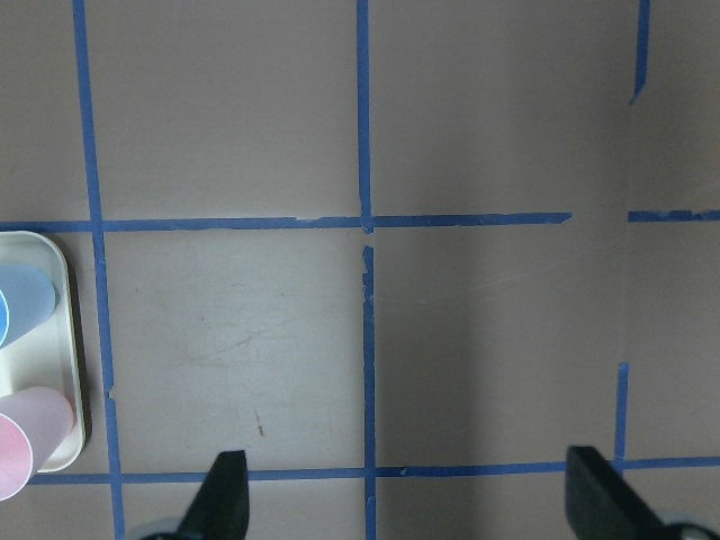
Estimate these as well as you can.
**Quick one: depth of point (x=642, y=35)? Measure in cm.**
45.8 cm

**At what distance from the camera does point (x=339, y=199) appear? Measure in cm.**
47.1 cm

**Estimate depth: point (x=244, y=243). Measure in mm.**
474 mm

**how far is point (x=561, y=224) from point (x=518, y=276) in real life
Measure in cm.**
6.2 cm

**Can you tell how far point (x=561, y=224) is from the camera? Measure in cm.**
47.8 cm

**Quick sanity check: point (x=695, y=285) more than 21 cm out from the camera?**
yes

